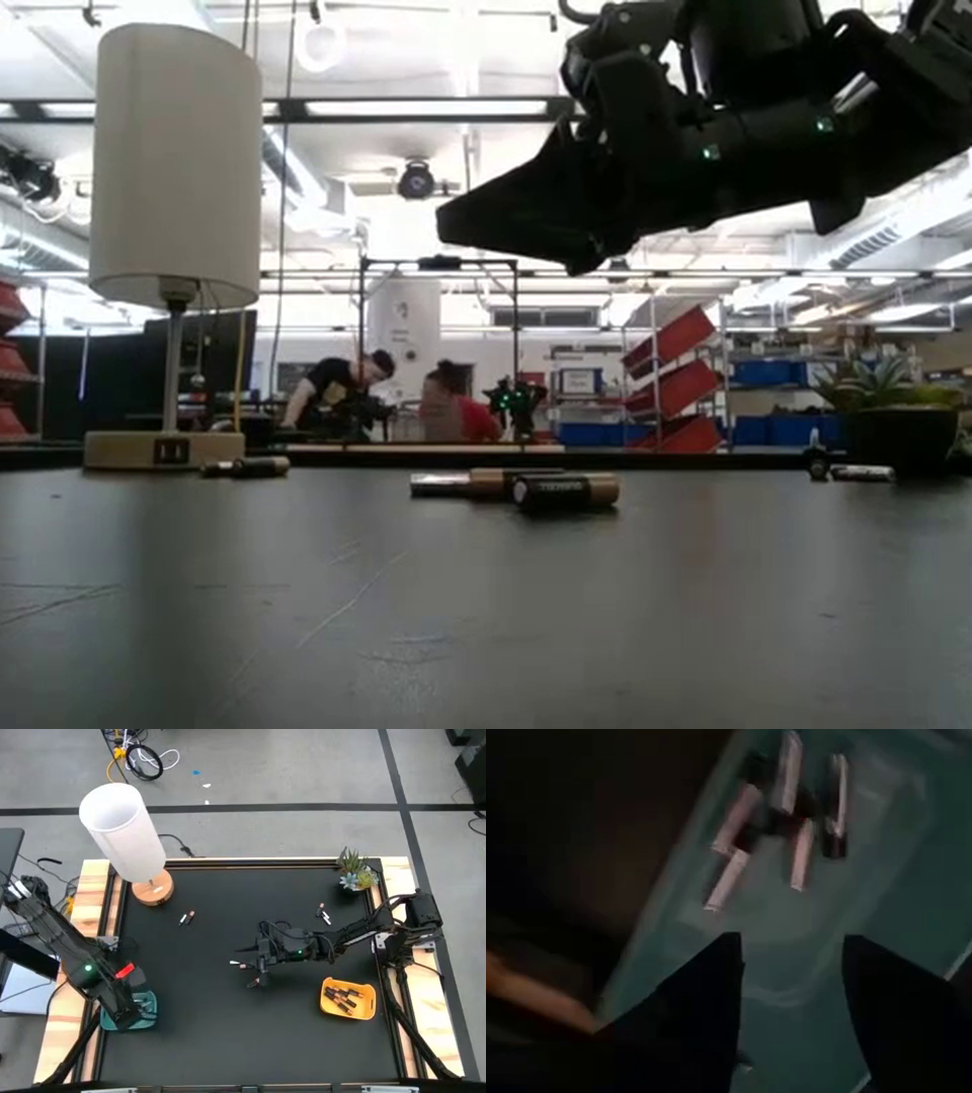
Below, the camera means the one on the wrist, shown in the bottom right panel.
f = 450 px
remaining stroke from the jaw tips to the teal tray at 952,831 (centimetres) = 8.2
the teal tray at 952,831 left/right from fingers (centimetres) = right 7.4
